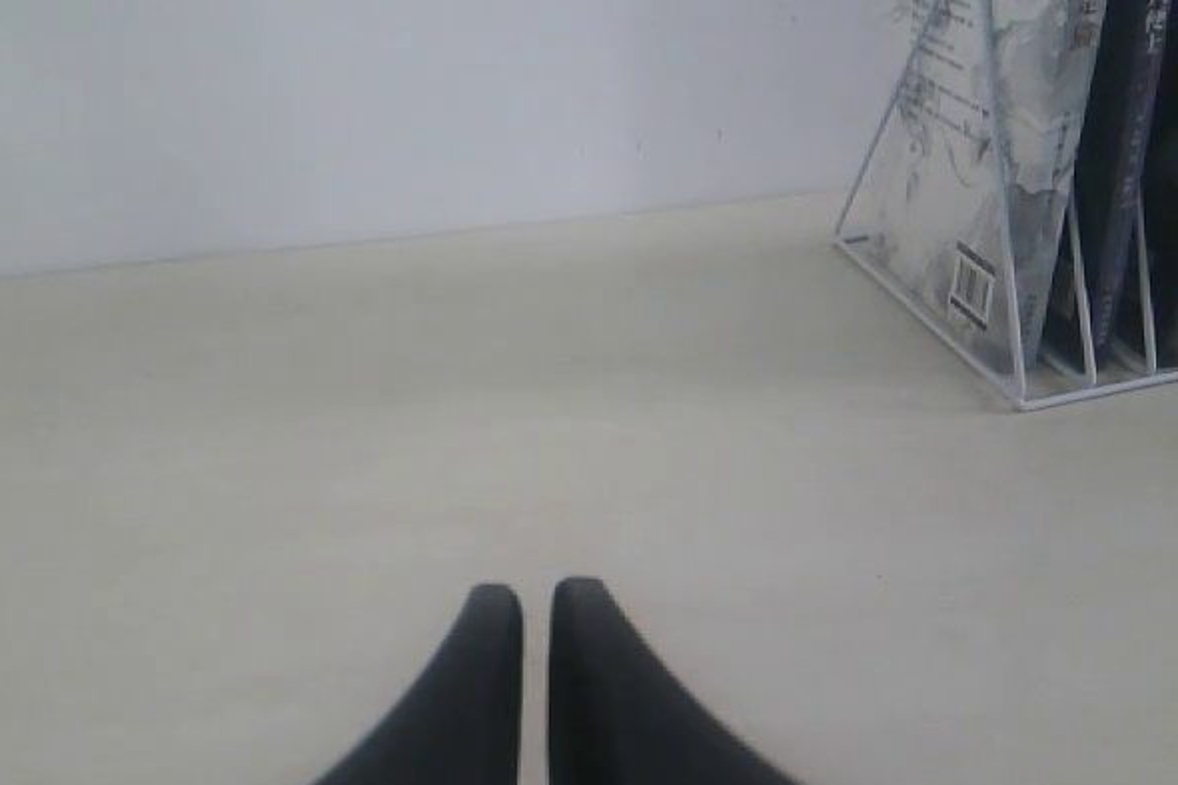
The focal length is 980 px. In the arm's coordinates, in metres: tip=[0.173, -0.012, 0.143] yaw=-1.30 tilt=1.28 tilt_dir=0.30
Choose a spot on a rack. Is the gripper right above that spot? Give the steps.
Rack: pixel (1019, 390)
Where the gripper would land: below the image
Error right in the image ~ 0.208 m
Error up in the image ~ 0.302 m
Image right, in the arm's axes = (cos(yaw), sin(yaw)) = (cos(-1.30), sin(-1.30)) = (0.267, -0.964)
Image up, in the arm's axes = (-sin(yaw), cos(yaw)) = (0.964, 0.267)
Move = error right * image right + error up * image up = 0.208 * (0.267, -0.964) + 0.302 * (0.964, 0.267) = (0.347, -0.120) m
New position = tip + move = (0.173, -0.012) + (0.347, -0.120) = (0.520, -0.132) m
Distance to move = sqrt(0.347**2 + (-0.120)**2) = 0.367 m
Lined up (within 0.02 m)? 0.367 >= 0.02, so no
